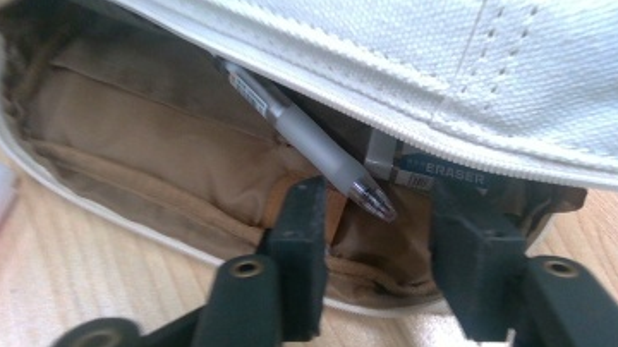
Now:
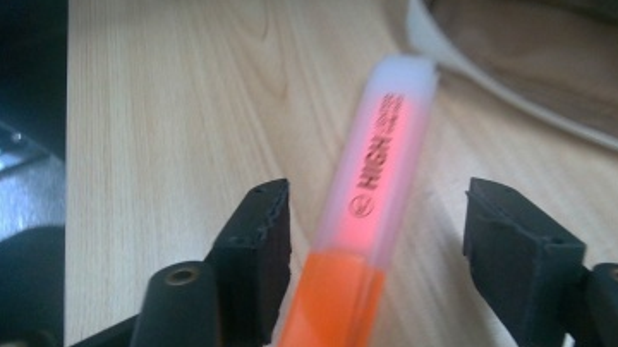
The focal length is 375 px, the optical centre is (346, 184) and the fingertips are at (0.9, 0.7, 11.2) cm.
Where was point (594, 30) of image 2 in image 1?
[173, 120]
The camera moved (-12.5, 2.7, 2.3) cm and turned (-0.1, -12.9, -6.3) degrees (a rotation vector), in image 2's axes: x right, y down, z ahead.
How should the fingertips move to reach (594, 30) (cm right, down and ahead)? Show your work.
Same point in image 1: (173, 120)
Lens distortion: small
Without the rotation = (173, 120) rotated by (0.1, 12.9, 6.3) degrees = (274, 111)
Parallax in x = 274 - 594 = -320 px
Pixels from centre = 274 - 346 = -72 px
Depth = (focal length × move right - pixels from centre × move ahead) / parallax = (375 × (-12.5) - (-72) × 2.3) / (-320) = (-4687.5 - (-165.6)) / (-320) = -4521.9 / (-320) = 14.1 cm
Right of the camera ≈ 9.5 cm
Down from the camera ≈ -5.9 cm
From the fingertips = (right, down, depth) - fingertips = (9.5, -5.9, 14.1) - (0.9, 0.7, 11.2) = (8.6, -6.6, 2.9) cm
Between the fingers? no
